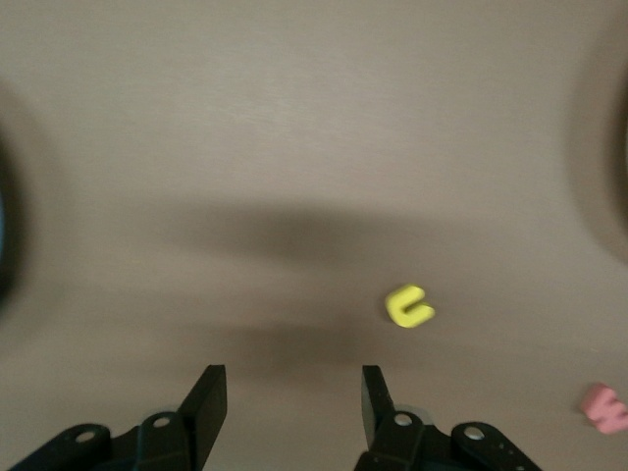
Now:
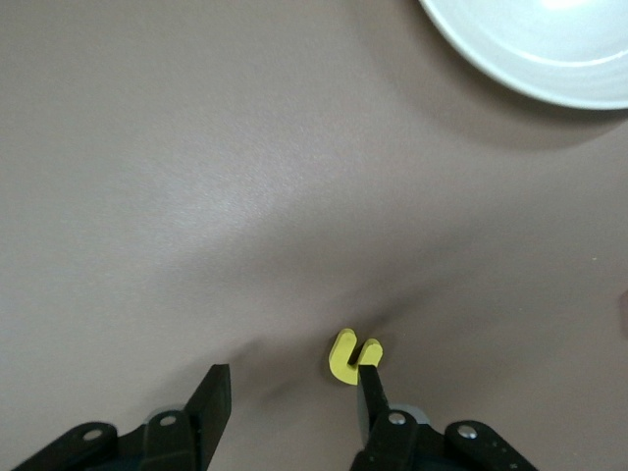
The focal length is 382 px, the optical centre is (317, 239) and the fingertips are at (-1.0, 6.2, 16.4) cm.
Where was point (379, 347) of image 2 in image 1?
[428, 308]
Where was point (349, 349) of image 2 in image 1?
[405, 295]
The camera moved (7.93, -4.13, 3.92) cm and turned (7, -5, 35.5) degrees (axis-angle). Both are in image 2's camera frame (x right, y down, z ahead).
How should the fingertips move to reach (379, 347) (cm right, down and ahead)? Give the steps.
Same point in image 1: (428, 308)
Lens distortion: small
Corrected for the turn = (428, 308) rotated by (-7, 5, -35.5) degrees = (501, 265)
Shift in x = 501 - 379 = 122 px
Pixels from centre = 501 - 317 = 184 px
Depth = (focal length * move right - pixels from centre * move ahead) / shift = (382 * 7.93 - 184 * 3.92) / 122 = (3029.26 - 721.28) / 122 = 2307.98 / 122 = 18.9 cm
Right of the camera = (x - centre x) * depth / focal length = (379 - 317) * 18.9 / 382 = 3.1 cm
Down from the camera = (y - centre y) * depth / focal length = (347 - 239) * 18.9 / 382 = 5.3 cm
Offset = (right, down, depth) - fingertips = (3.1, 5.3, 18.9) - (-1.0, 6.2, 16.4) = (4.1, -0.9, 2.5) cm
Between the fingers? no
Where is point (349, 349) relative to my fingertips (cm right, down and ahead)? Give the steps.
Same point in image 1: (405, 295)
Lens distortion: small
Corrected for the turn = (405, 295) rotated by (-7, 5, -35.5) degrees = (472, 268)
Shift in x = 472 - 349 = 123 px
Pixels from centre = 472 - 317 = 155 px
Depth = (focal length * move right - pixels from centre * move ahead) / shift = (382 * 7.93 - 155 * 3.92) / 123 = (3029.26 - 607.6) / 123 = 2421.66 / 123 = 19.7 cm
Right of the camera = (x - centre x) * depth / focal length = (349 - 317) * 19.7 / 382 = 1.7 cm
Down from the camera = (y - centre y) * depth / focal length = (349 - 239) * 19.7 / 382 = 5.7 cm
Offset = (right, down, depth) - fingertips = (1.7, 5.7, 19.7) - (-1.0, 6.2, 16.4) = (2.7, -0.5, 3.3) cm
Between the fingers? no
